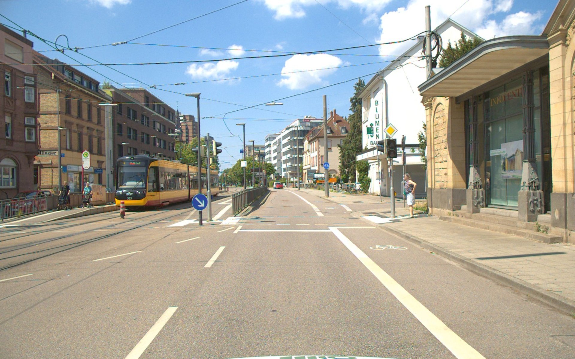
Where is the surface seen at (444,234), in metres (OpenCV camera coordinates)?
(4.14, 1.52, 13.18)

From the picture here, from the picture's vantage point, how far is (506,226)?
13134mm

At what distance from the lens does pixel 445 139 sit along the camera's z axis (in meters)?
17.9

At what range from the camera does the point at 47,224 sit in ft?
71.7

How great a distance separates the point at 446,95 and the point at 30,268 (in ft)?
44.7

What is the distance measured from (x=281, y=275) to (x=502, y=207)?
903 centimetres

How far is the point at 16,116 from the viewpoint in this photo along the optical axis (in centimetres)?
4222

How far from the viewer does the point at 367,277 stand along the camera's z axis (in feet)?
26.7

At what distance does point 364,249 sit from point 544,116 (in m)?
5.69

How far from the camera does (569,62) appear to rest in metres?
10.3

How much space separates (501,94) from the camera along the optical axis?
1494cm

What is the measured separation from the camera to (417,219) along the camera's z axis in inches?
733

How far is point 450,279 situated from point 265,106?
127 feet

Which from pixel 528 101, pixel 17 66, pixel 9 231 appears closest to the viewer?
pixel 528 101

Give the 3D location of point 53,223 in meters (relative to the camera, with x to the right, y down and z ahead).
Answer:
(-11.21, 2.07, 22.67)

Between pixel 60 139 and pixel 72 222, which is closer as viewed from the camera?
pixel 72 222

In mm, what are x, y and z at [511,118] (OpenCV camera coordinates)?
(6323, -1591, 13928)

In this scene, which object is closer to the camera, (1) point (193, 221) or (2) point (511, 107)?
(2) point (511, 107)

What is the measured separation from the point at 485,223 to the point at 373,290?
827cm

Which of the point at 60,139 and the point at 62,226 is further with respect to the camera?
the point at 60,139

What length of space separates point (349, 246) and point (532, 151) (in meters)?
5.15

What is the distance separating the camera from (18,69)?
42809mm

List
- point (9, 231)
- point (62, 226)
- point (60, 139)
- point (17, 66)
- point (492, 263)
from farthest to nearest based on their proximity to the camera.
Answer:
point (60, 139) > point (17, 66) > point (62, 226) > point (9, 231) > point (492, 263)
